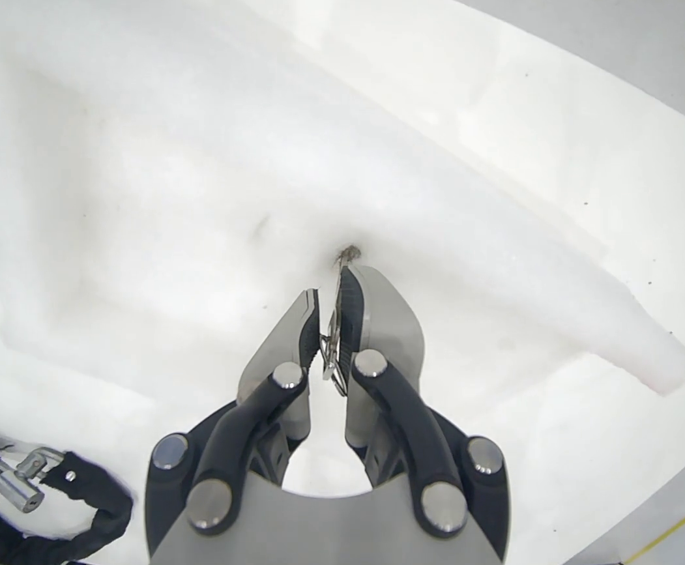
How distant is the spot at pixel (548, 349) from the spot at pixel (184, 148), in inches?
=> approximately 9.9 in
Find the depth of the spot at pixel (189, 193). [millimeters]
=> approximately 150 mm
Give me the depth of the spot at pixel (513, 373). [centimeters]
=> approximately 21.8 cm
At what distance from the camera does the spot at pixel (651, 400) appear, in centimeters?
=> approximately 24.2 cm
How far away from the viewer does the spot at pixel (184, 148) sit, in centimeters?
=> approximately 14.1 cm
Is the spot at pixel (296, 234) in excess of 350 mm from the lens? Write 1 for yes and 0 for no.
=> 0
